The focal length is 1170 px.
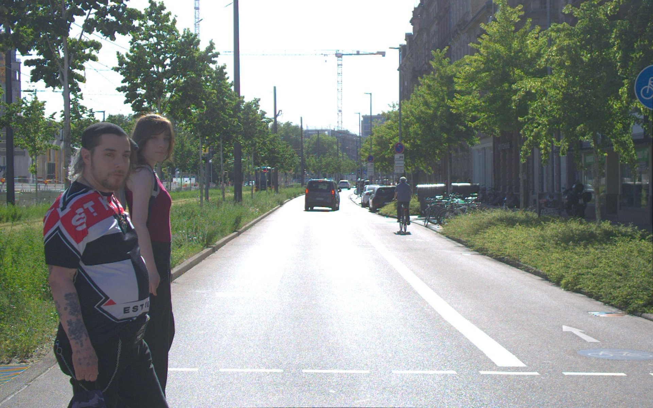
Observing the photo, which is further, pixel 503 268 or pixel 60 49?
pixel 503 268

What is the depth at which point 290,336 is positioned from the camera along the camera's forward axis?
11.8 meters

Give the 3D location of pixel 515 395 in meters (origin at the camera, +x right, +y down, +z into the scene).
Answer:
(1.43, 1.46, 8.75)

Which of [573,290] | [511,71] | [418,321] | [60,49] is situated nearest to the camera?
[418,321]

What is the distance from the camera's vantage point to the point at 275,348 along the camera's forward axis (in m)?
10.9

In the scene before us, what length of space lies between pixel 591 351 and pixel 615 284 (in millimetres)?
5442

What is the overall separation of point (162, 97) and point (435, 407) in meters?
18.8

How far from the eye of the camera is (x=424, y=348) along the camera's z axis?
11.1m

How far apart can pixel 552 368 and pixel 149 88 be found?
18.1m

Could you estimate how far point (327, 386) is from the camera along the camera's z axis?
8863mm

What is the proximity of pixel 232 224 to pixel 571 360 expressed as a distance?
70.2ft

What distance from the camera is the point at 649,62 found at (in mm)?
15536

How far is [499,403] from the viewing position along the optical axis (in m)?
8.30

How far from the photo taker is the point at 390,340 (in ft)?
38.4

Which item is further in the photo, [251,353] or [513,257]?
[513,257]

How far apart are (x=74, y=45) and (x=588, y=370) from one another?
9513 mm

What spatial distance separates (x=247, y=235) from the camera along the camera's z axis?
1285 inches

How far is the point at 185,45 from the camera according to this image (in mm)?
25842

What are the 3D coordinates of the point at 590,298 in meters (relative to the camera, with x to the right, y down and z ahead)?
(3.86, 1.42, 16.91)

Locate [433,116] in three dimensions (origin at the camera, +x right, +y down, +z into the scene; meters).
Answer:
(5.33, -4.06, 56.93)

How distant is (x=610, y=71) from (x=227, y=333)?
1639 cm

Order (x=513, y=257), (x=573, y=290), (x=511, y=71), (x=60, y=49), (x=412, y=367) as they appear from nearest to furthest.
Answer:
(x=412, y=367), (x=60, y=49), (x=573, y=290), (x=513, y=257), (x=511, y=71)
